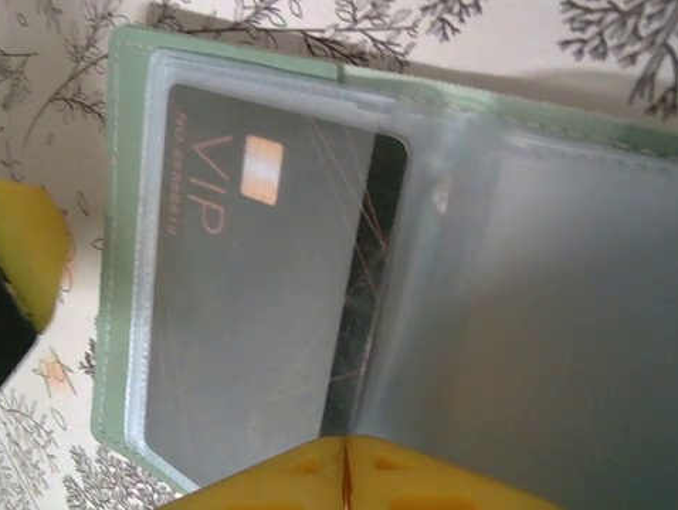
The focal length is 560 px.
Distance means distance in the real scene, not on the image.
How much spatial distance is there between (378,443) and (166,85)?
86 millimetres

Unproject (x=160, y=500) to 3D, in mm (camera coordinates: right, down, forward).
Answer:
(-49, 67, 152)

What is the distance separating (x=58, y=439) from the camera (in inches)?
7.18

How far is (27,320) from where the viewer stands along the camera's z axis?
0.109 metres

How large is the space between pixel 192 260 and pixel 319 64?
0.175ft

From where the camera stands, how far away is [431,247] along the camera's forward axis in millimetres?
88

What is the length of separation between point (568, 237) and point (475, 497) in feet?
0.119

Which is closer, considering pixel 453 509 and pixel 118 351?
pixel 453 509

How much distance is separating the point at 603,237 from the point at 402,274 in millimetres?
32

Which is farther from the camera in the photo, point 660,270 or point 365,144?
point 365,144

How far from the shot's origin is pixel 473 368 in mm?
88

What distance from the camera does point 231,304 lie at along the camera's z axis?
0.118 meters

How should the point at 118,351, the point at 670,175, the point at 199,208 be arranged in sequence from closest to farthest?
the point at 670,175 → the point at 199,208 → the point at 118,351

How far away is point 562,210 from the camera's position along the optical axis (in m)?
0.076

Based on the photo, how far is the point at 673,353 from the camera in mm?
71

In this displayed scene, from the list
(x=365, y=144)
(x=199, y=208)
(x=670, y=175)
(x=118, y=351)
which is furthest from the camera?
(x=118, y=351)

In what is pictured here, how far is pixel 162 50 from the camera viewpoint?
0.118m

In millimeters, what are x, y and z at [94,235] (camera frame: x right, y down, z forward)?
(-66, -5, 149)

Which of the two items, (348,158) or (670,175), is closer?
(670,175)

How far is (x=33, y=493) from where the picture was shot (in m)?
0.202

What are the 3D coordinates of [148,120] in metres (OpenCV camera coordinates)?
(-0.043, -0.031, 0.125)

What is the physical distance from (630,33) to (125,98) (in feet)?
0.345

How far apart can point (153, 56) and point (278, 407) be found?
0.263 feet
